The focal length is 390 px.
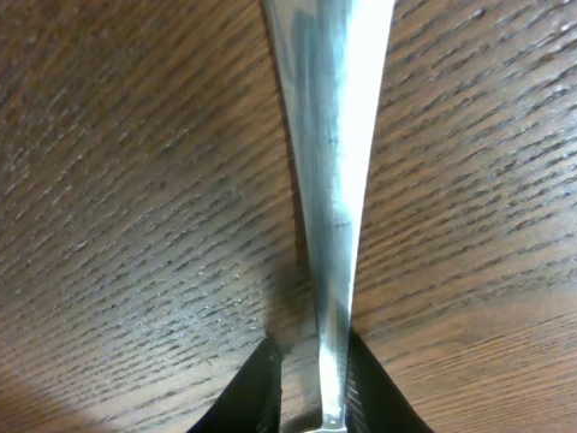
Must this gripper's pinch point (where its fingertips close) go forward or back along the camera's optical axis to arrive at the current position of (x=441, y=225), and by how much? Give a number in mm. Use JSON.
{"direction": "back", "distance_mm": 24}

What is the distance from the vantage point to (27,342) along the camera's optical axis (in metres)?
0.106

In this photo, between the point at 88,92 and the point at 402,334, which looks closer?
the point at 88,92

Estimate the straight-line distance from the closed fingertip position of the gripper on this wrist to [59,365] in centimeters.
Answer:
7.1

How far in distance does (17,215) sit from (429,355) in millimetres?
95

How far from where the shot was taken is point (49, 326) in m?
0.101

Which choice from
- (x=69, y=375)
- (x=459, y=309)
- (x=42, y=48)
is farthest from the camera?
(x=69, y=375)

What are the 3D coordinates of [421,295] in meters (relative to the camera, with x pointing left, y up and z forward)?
(-0.028, -0.017, 0.082)

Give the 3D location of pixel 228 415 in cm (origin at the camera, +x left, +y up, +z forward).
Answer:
(0.9, -3.1, 6.0)

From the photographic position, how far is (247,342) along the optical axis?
0.097 metres

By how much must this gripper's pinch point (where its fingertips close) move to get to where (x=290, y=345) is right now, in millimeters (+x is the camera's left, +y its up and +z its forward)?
(5, 3, 1)

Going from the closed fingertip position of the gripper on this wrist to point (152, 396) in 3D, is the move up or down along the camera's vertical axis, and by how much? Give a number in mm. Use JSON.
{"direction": "down", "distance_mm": 18}

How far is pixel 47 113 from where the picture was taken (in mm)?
66

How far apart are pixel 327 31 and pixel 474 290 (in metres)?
0.059

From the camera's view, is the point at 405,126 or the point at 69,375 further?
the point at 69,375

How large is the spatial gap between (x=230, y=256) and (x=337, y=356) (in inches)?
1.47

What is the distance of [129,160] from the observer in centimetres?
7.0

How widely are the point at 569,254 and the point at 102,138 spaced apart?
0.290 feet

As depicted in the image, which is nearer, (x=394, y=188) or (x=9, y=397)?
(x=394, y=188)

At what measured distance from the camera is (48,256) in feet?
0.283

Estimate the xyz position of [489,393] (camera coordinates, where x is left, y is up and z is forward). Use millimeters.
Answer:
(-53, -47, 100)

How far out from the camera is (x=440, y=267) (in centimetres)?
7.7

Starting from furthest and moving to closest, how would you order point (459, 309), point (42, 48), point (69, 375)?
point (69, 375) > point (459, 309) > point (42, 48)

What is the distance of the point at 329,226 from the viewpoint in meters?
0.073

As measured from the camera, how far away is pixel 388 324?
8.8cm

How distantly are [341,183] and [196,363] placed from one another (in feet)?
0.218

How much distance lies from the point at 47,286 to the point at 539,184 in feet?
0.342
